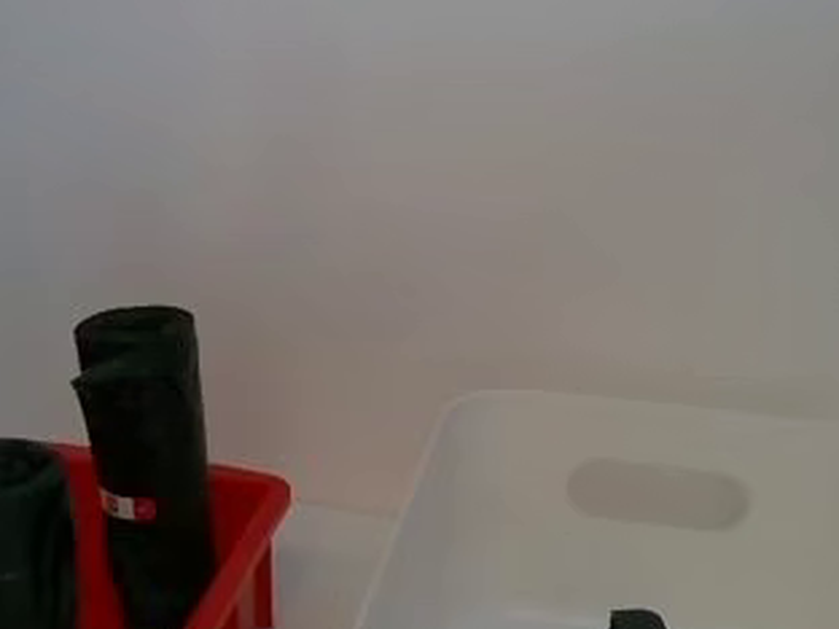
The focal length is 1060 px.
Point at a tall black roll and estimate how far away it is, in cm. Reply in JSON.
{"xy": [141, 391], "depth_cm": 40.1}
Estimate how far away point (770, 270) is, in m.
0.49
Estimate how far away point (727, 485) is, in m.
0.46
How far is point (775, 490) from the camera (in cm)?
45.6
